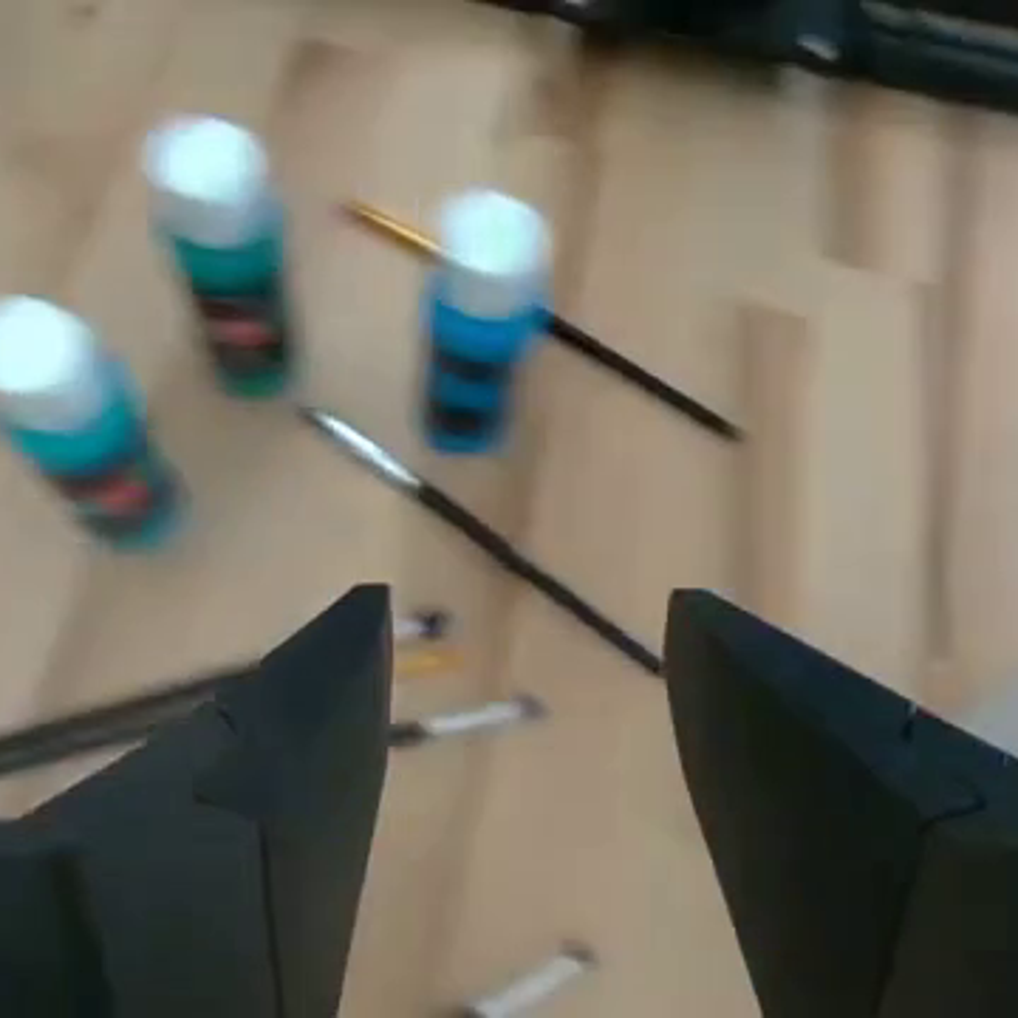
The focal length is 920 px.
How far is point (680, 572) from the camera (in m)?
0.310
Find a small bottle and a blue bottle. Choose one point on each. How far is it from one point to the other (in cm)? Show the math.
Small bottle: at (57, 383), depth: about 21.2 cm
Blue bottle: at (484, 292), depth: about 24.1 cm
Difference across the image: about 10.4 cm
Depth difference = 24.1 - 21.2 = 2.9 cm
Distance = sqrt(difference across the image^2 + depth difference^2) = sqrt(10.4^2 + 2.9^2) = 10.8 cm
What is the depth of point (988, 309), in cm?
36.1
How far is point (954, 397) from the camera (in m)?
0.344
